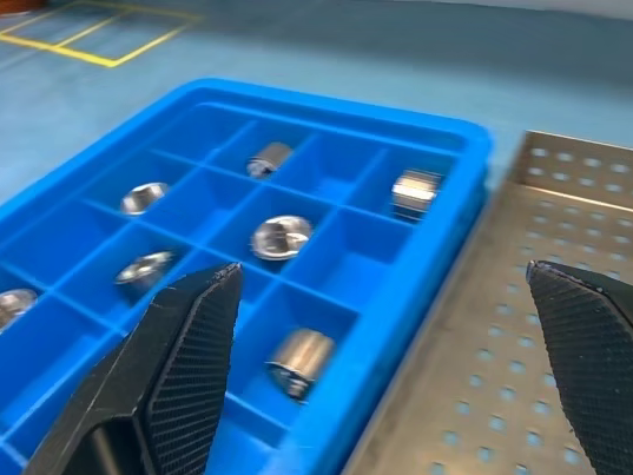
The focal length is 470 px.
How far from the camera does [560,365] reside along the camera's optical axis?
0.089 metres

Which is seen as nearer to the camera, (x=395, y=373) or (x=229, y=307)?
(x=229, y=307)

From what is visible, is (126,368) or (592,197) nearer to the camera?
(126,368)

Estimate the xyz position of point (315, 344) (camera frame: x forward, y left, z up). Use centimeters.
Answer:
(21.8, 0.1, -4.9)

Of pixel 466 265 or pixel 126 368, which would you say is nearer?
pixel 126 368

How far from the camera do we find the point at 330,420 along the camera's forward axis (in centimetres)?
16.4

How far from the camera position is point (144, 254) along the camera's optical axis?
0.906ft

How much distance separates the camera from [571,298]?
85mm

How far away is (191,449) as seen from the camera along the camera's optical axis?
0.240 feet

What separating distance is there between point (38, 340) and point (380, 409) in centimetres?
17.6

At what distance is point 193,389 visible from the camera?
7.4 centimetres

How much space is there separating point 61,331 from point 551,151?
11.61 inches

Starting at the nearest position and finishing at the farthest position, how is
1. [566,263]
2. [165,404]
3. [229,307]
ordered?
[165,404] < [229,307] < [566,263]

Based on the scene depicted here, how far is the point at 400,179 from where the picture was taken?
0.889ft

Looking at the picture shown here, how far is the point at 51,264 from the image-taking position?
0.287m

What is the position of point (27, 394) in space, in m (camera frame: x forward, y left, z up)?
(0.239, 0.145, -0.079)

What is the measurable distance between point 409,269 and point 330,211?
6.8cm

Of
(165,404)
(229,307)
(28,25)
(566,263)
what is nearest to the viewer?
(165,404)

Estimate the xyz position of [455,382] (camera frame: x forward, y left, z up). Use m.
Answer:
(0.215, -0.064, -0.067)

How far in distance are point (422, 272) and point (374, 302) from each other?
0.088ft

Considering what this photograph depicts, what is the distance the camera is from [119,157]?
1.018 ft

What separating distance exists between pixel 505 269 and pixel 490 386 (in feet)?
0.231

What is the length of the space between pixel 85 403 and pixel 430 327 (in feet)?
0.559
